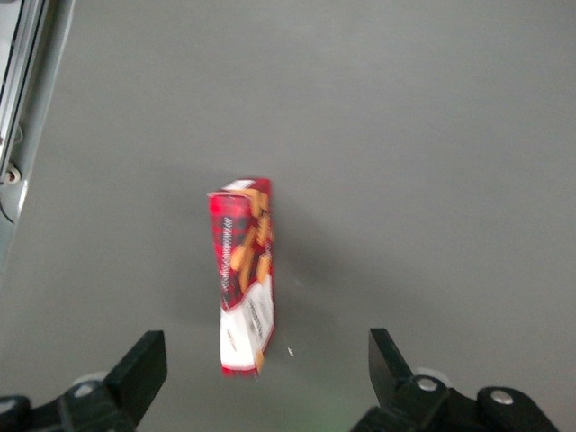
Operator: With respect to the gripper, is the box at x=244, y=280 located on the left or on the right?
Robot: left
Operator: From this vantage point, how far off is the box at x=244, y=280 (cm)?
Robot: 39.0 cm
